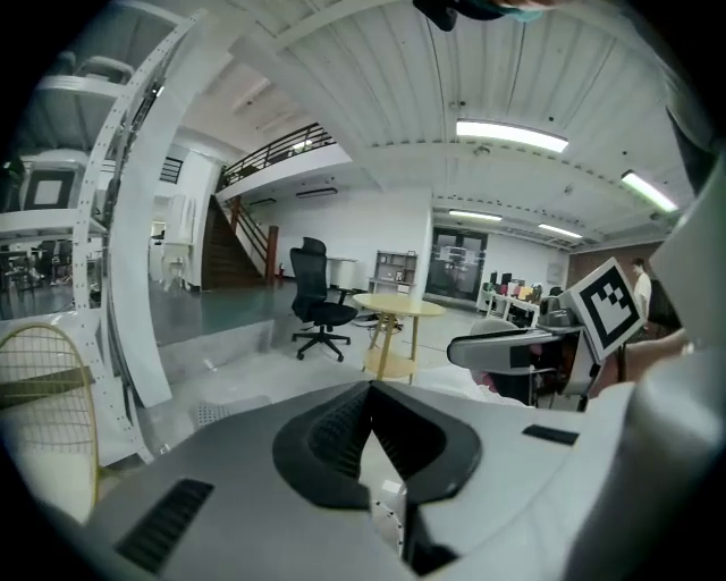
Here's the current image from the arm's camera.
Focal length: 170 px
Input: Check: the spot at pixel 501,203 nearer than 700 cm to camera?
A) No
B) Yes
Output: B
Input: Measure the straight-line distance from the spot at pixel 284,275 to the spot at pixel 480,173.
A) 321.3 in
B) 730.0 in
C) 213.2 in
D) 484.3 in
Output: C
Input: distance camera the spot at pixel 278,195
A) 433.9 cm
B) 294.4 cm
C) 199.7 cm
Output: A
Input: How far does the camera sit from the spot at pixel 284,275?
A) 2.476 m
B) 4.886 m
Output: B
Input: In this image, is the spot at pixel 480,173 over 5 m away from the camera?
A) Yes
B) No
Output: B
